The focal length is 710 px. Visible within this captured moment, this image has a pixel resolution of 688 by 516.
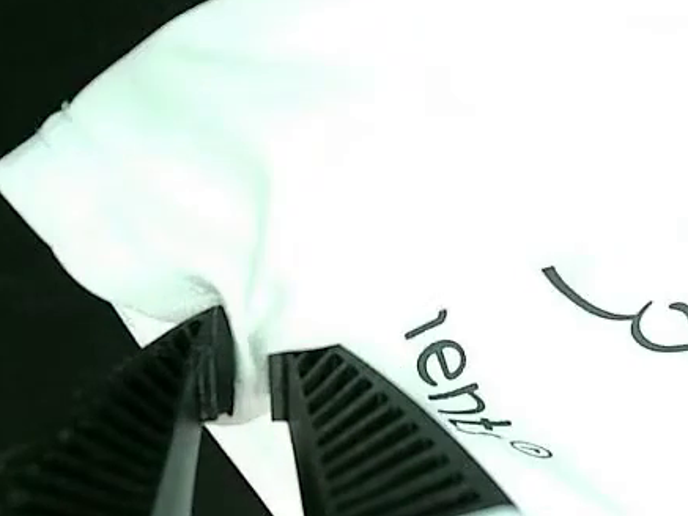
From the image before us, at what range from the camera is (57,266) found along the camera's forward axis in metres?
0.164

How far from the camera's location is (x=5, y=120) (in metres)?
0.148

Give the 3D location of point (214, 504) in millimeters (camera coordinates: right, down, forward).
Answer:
(-36, 69, 203)

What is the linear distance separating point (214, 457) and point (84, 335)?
0.049 meters

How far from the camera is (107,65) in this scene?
5.68 inches

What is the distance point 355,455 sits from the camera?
0.312 ft

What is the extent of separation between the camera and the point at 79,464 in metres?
0.088

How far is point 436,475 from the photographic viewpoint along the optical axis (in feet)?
0.297

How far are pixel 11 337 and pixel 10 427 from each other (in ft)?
0.094

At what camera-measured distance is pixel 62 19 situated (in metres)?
0.140

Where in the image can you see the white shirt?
(449, 101)

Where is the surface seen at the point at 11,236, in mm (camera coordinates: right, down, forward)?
(-76, -5, 160)

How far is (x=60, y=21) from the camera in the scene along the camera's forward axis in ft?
0.459
